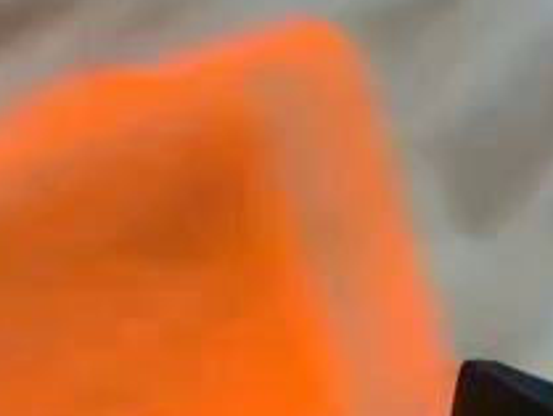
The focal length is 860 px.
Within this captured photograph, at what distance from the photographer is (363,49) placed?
285 mm

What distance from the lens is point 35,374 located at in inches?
8.20

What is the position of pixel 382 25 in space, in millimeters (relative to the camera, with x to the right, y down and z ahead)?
(32, -58, 291)

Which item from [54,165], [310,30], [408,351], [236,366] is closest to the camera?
[54,165]

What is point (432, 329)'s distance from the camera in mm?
302

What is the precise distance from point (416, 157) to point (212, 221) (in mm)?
85

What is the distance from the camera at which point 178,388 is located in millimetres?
237

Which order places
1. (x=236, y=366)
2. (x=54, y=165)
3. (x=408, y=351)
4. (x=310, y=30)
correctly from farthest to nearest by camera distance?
(x=408, y=351) > (x=310, y=30) > (x=236, y=366) > (x=54, y=165)

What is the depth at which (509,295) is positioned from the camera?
32.8 centimetres

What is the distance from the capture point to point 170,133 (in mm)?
237

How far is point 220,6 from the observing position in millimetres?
249

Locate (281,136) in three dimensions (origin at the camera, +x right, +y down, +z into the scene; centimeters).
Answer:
(0.0, -2.1, 26.3)

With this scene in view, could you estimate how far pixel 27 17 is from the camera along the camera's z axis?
0.210 m

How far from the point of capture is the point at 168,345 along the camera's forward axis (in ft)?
0.771

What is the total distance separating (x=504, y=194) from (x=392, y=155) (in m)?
0.056

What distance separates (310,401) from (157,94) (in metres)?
0.105

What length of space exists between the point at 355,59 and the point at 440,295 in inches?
3.32

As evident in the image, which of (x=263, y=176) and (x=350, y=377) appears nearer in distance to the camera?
(x=263, y=176)

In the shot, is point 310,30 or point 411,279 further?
point 411,279

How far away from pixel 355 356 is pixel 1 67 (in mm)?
143

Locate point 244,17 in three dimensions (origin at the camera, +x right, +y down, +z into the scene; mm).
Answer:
(-10, -55, 255)

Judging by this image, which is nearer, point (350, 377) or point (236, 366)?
point (236, 366)

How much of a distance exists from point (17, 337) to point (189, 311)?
0.172 ft
